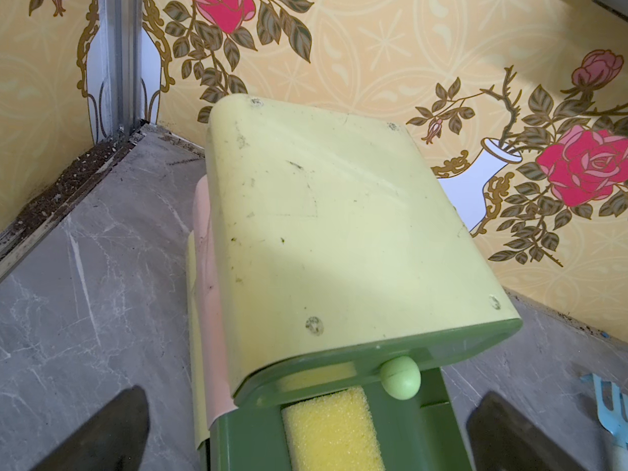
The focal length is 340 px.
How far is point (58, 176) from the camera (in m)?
0.470
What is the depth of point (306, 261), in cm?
19.0
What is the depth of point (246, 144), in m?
0.229
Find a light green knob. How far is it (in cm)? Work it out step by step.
Location: (399, 372)
Endpoints: (382, 385), (420, 372)
Size in the image = √((420 - 382)² + (385 - 372)²) = 40 px
Physical size ≈ 2.4 cm
Depth = focal length · physical size / size in the image = 340 · 2.4 / 40 = 20.4 cm
